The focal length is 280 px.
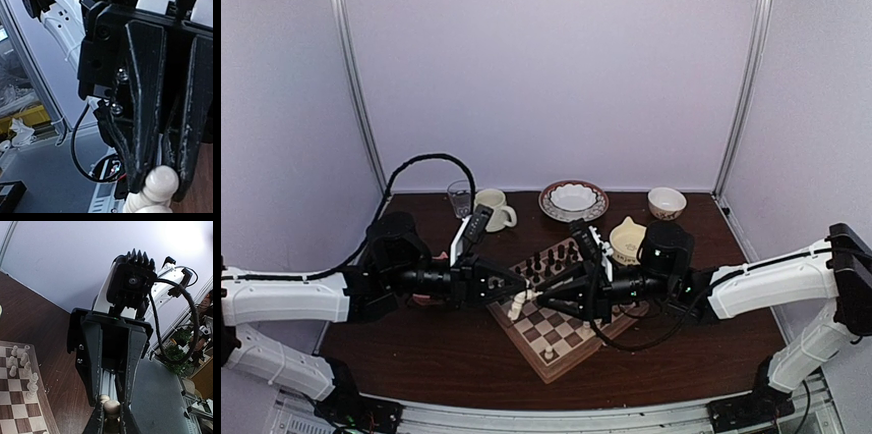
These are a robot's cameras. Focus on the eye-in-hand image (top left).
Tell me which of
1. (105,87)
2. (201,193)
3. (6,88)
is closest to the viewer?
(105,87)

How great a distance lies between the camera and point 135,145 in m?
0.10

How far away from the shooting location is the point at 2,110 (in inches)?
36.24

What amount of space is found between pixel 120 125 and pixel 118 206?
0.35 metres

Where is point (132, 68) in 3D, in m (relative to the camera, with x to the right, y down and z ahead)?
(0.011, -0.016, 0.120)

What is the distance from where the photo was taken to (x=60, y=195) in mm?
555

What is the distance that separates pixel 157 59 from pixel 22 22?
2.109 ft

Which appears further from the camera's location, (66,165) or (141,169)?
(66,165)

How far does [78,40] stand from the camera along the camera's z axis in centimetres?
45.4

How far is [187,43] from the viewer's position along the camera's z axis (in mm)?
137

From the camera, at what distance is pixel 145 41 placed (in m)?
0.13

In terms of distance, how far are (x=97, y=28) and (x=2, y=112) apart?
0.86m

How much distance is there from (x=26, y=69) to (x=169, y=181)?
69.2cm

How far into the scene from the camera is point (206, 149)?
494 mm

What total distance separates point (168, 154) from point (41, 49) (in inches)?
25.78

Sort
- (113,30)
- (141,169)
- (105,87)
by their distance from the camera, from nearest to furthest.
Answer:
(141,169) < (113,30) < (105,87)

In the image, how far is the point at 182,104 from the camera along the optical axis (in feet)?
0.37

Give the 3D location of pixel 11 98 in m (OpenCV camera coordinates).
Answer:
(-0.313, -0.026, 0.907)

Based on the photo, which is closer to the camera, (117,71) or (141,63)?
(141,63)

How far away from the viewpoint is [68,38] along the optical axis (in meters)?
0.46

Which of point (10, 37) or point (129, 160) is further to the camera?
point (10, 37)

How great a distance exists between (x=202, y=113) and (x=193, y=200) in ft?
1.12

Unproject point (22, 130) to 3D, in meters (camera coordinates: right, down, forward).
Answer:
(-0.273, 0.078, 0.890)
